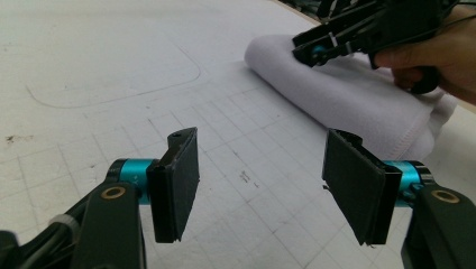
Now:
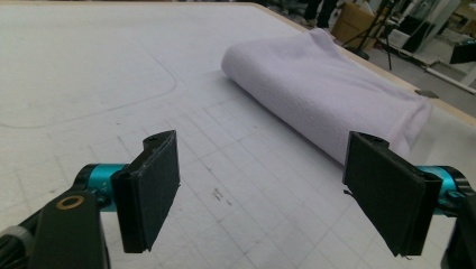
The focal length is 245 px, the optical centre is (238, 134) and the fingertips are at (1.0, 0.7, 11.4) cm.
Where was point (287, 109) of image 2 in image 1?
[310, 100]
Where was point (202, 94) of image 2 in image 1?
[226, 83]
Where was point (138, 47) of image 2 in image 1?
[163, 37]
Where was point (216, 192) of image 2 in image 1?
[243, 174]
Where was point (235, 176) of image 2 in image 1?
[260, 160]
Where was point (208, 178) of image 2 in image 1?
[235, 161]
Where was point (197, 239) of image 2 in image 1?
[227, 216]
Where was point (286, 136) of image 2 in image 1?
[308, 126]
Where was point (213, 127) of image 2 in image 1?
[238, 114]
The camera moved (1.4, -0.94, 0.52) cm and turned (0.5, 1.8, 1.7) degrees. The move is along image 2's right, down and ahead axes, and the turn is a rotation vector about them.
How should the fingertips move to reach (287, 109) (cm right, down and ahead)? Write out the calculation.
Match in image 1: (310, 100)
Lens distortion: small
With the camera's turn undone = (310, 100) rotated by (-0.5, -1.8, -1.7) degrees = (301, 100)
Disparity in x = 301 - 287 = 14 px
Pixels from centre = 301 - 238 = 63 px
Depth = (focal length * move right - pixels from centre * move ahead) / disparity = (245 * 1.4 - 63 * 0.52) / 14 = (343 - 32.76) / 14 = 310.24 / 14 = 22.2 cm
Right of the camera = (x - centre x) * depth / focal length = (287 - 238) * 22.2 / 245 = 4.4 cm
Down from the camera = (y - centre y) * depth / focal length = (109 - 134) * 22.2 / 245 = -2.3 cm
Offset = (right, down, depth) - fingertips = (4.4, -2.3, 22.2) - (1.0, 0.7, 11.4) = (3.4, -3.0, 10.8) cm
Between the fingers? no
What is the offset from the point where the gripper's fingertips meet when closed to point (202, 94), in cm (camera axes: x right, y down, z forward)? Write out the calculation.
Match in image 1: (226, 83)
Lens distortion: small
With the camera's turn undone = (226, 83) rotated by (-0.5, -1.8, -1.7) degrees = (217, 86)
Disparity in x = 217 - 202 = 15 px
Pixels from centre = 217 - 238 = -21 px
Depth = (focal length * move right - pixels from centre * move ahead) / disparity = (245 * 1.4 - (-21) * 0.52) / 15 = (343 - (-10.92)) / 15 = 353.92 / 15 = 23.6 cm
Right of the camera = (x - centre x) * depth / focal length = (202 - 238) * 23.6 / 245 = -3.5 cm
Down from the camera = (y - centre y) * depth / focal length = (94 - 134) * 23.6 / 245 = -3.9 cm
Offset = (right, down, depth) - fingertips = (-3.5, -3.9, 23.6) - (1.0, 0.7, 11.4) = (-4.5, -4.6, 12.2) cm
Between the fingers? no
